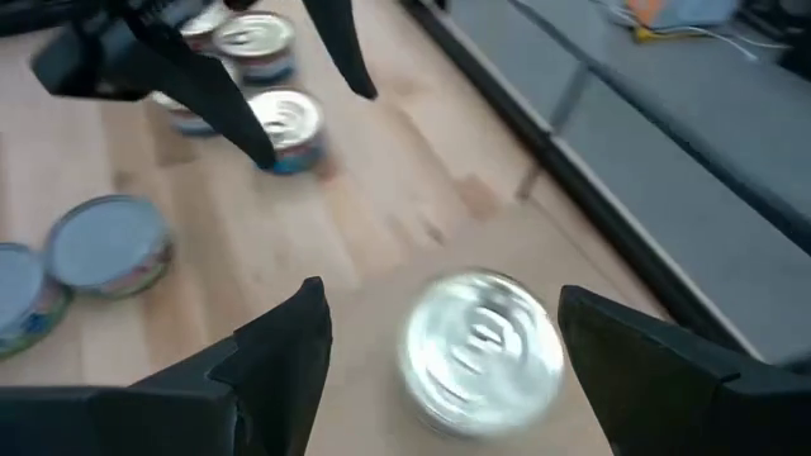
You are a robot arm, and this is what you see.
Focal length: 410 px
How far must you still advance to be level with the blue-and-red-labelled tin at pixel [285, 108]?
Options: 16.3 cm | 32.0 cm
32.0 cm
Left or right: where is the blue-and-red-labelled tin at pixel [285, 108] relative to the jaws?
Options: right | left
left
